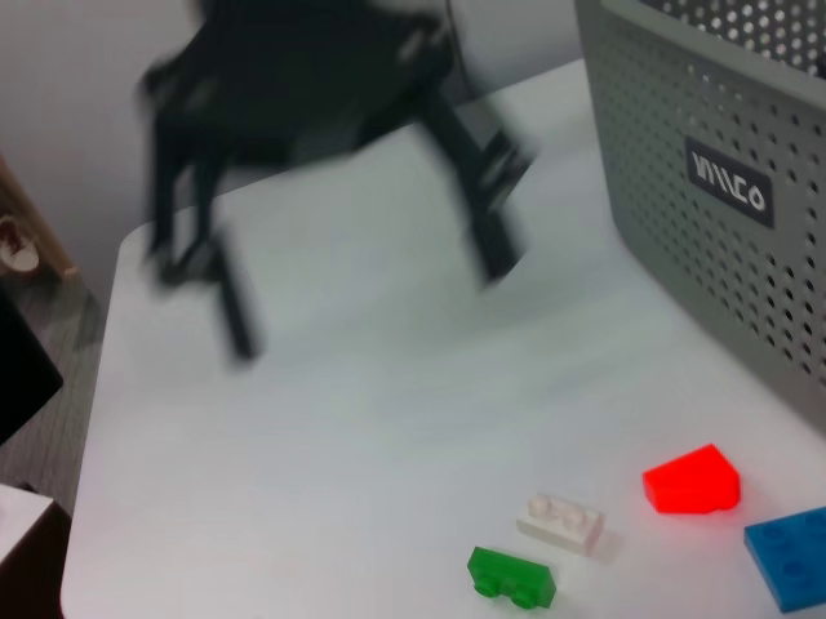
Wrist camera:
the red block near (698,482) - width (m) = 0.022
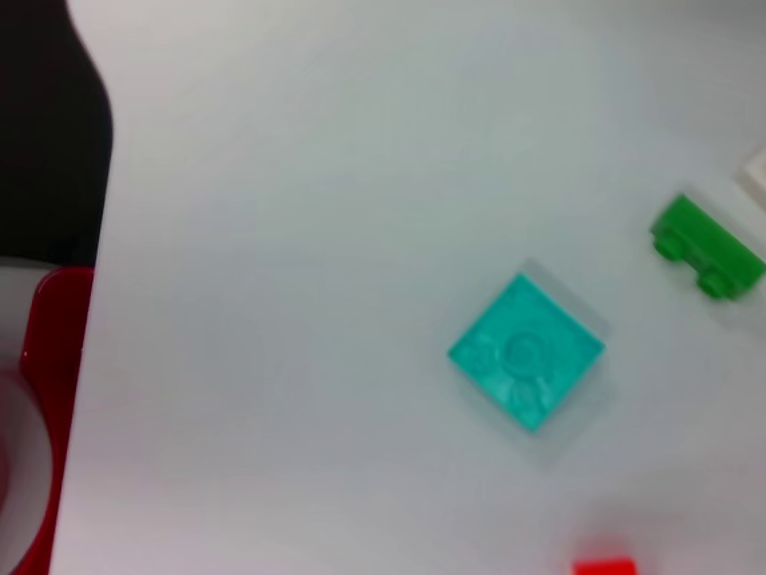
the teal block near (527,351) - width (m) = 0.032
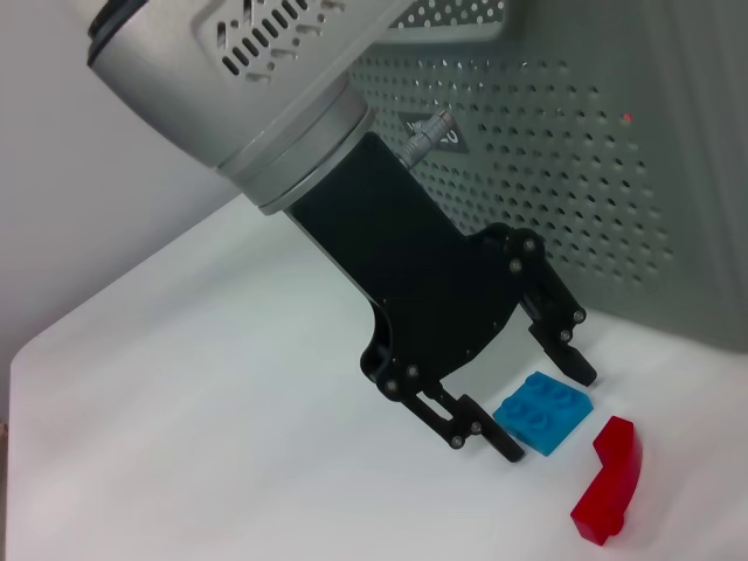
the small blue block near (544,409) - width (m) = 0.031
